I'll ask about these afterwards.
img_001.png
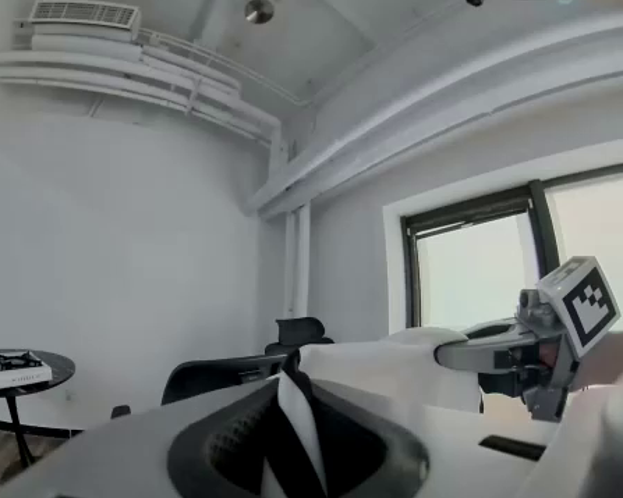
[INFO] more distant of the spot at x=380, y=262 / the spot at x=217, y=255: The spot at x=217, y=255.
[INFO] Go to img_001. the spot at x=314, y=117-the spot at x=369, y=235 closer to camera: The spot at x=369, y=235.
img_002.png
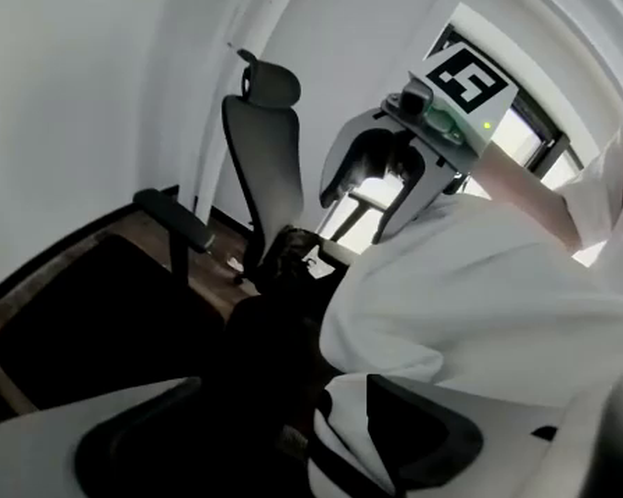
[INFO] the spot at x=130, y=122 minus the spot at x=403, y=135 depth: 0.7 metres.
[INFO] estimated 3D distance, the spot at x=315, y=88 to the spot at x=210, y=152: 0.9 metres.
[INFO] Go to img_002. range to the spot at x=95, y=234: 1.0 metres.
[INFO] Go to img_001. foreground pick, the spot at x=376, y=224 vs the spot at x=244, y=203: The spot at x=376, y=224.
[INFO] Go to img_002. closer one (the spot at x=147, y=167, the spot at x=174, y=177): The spot at x=147, y=167.
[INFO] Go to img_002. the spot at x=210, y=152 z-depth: 1.5 metres.
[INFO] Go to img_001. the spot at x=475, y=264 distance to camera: 1.3 metres.
